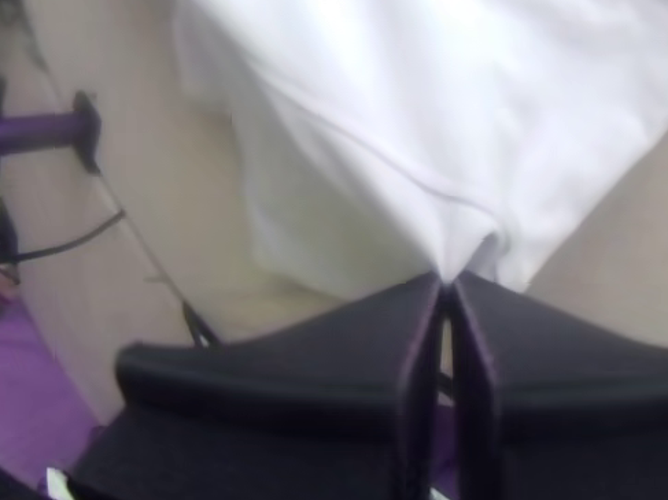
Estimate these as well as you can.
true distance the point at x=288, y=307 to the point at x=189, y=191 (centimeters) ... 9.6
deeper of the point at x=602, y=454 and the point at x=288, y=307 ... point at x=288, y=307
distance from camera to the point at x=189, y=191 (centimeters) ... 28.8
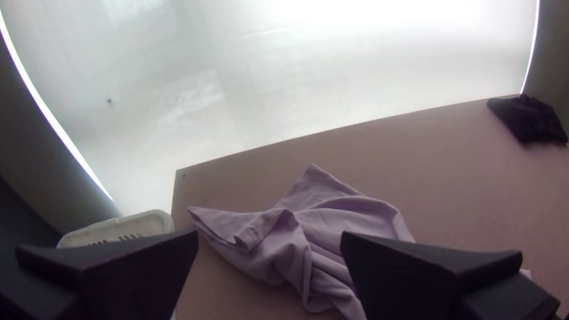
true distance the point at x=80, y=310 to the shirt at x=329, y=223 (centimeters) ... 34.5
deeper of the point at x=80, y=310 and the shirt at x=329, y=223 ... shirt at x=329, y=223
distance from camera to the point at x=74, y=278 (centimeters) ... 3.3
